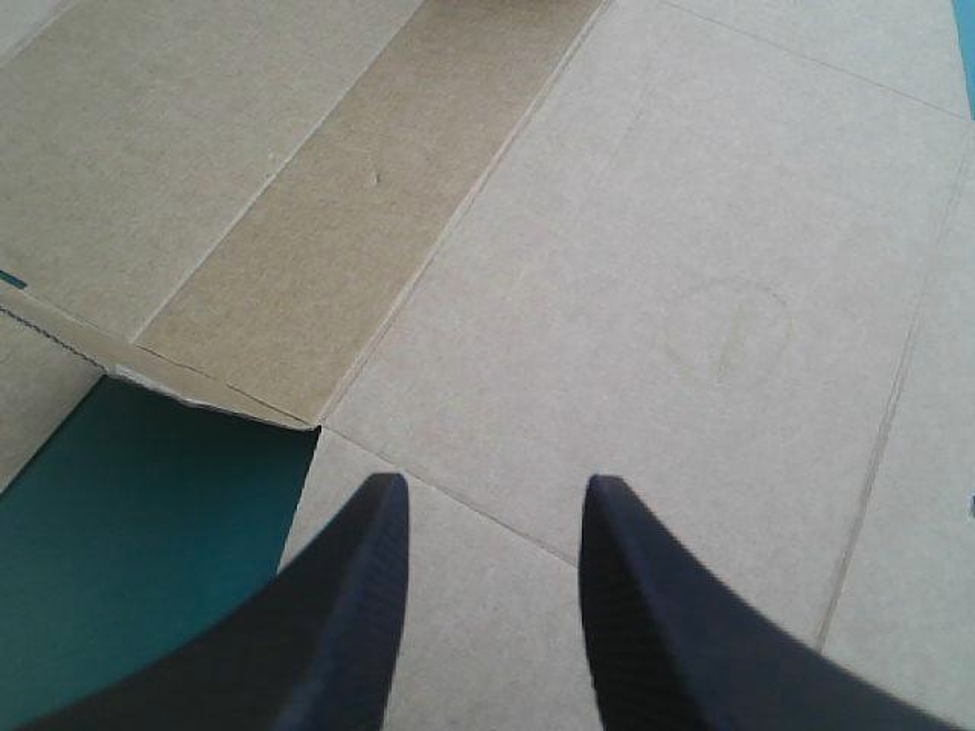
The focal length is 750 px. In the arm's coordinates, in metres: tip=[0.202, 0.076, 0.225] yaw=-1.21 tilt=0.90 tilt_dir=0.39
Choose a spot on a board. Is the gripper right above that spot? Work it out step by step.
Board: pixel (610, 229)
Where the gripper would land: (504, 654)
Error right in the picture ~ 0.047 m
Error up in the picture ~ 0.172 m
Picture right, in the arm's axes = (cos(yaw), sin(yaw)) = (cos(-1.21), sin(-1.21)) = (0.353, -0.936)
Picture up, in the arm's axes = (-sin(yaw), cos(yaw)) = (0.936, 0.353)
Move = error right * picture right + error up * picture up = 0.047 * (0.353, -0.936) + 0.172 * (0.936, 0.353) = (0.178, 0.017) m
Goal = tip + move = (0.202, 0.076) + (0.178, 0.017) = (0.380, 0.093) m
Distance to move = sqrt(0.178**2 + 0.017**2) = 0.179 m
Lined up (within 0.02 m)? 0.179 >= 0.02, so no
